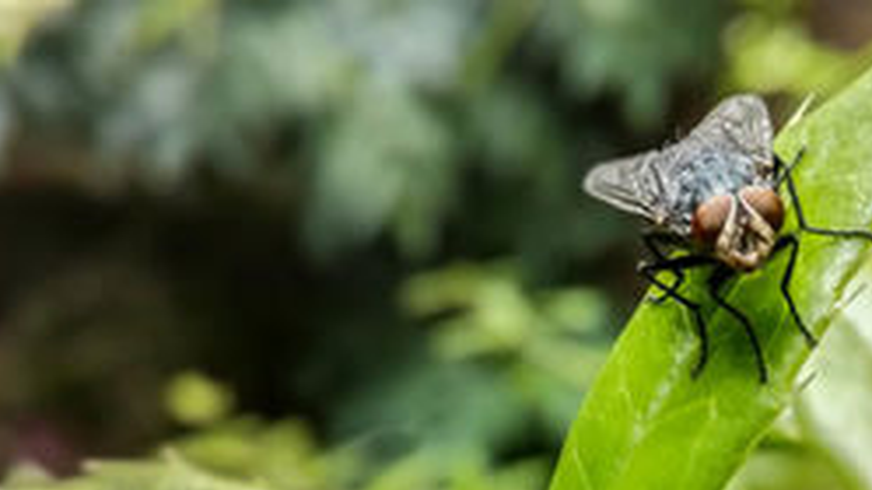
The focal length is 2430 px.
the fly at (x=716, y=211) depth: 10cm
